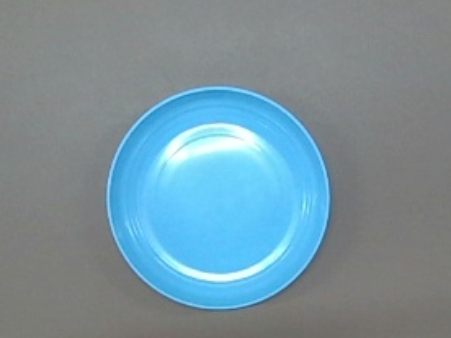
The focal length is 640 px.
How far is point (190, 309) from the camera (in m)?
0.60
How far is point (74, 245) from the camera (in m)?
0.59
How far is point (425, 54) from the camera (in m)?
0.57
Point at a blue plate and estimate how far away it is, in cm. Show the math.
Pixel: (216, 193)
Edges: (140, 119), (297, 276)
Size in the image = sqrt((297 - 140)**2 + (276 - 119)**2) = 222 px
Physical size ~ 19.8 cm
Depth = focal length * physical size / size in the image = 640 * 19.8 / 222 = 57.1 cm
